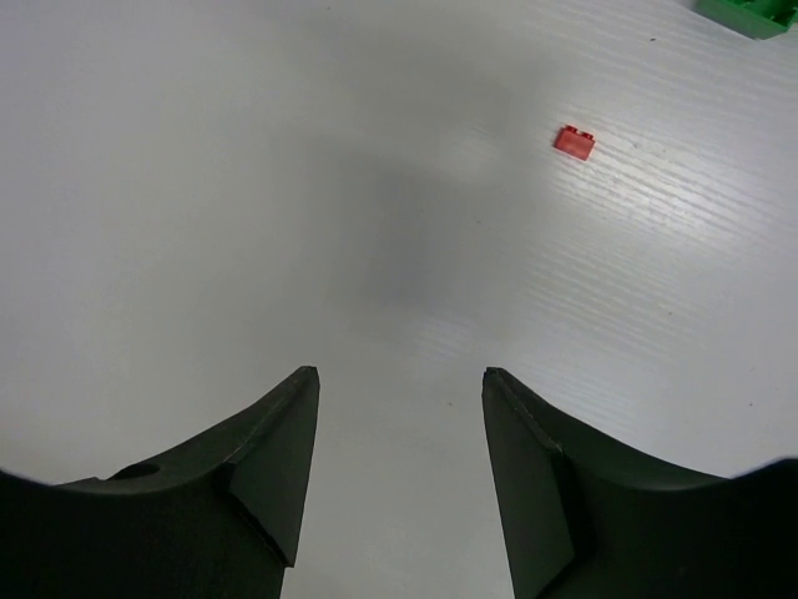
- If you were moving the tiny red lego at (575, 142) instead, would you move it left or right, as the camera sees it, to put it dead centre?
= left
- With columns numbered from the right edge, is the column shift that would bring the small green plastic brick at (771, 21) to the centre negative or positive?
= positive
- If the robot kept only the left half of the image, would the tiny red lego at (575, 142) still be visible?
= no
